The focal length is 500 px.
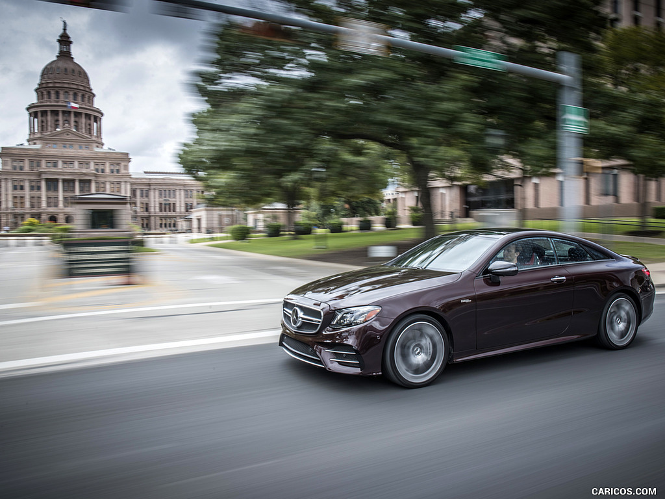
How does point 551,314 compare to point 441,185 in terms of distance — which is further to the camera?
point 441,185

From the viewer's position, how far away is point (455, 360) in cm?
487

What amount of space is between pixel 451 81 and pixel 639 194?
3184cm

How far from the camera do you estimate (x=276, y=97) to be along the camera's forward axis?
14039mm

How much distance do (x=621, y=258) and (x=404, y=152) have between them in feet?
41.0

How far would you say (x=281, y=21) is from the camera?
842 centimetres

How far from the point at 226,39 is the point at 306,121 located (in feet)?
11.6

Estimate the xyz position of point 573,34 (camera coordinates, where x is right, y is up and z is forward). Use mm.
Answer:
(7799, 6978, 16172)

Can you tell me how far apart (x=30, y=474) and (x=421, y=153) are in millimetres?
12178

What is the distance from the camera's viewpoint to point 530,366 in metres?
5.29

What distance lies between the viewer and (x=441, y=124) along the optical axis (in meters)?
14.2

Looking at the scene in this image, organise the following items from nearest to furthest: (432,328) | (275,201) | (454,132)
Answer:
(432,328) < (454,132) < (275,201)

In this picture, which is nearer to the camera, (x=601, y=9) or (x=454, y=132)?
(x=454, y=132)

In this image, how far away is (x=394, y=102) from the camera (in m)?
13.9

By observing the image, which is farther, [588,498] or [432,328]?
[432,328]

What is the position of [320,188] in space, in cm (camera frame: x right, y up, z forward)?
(-59, 304, 2469)

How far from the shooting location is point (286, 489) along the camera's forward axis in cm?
298

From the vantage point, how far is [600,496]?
9.46 ft

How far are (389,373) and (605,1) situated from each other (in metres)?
19.1

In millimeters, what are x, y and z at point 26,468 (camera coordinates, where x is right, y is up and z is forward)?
(-1981, -1421, 3234)

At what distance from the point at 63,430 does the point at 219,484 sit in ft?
5.31

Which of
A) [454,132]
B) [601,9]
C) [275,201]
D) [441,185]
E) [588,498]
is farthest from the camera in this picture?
[441,185]

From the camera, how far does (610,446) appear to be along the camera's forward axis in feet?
11.3
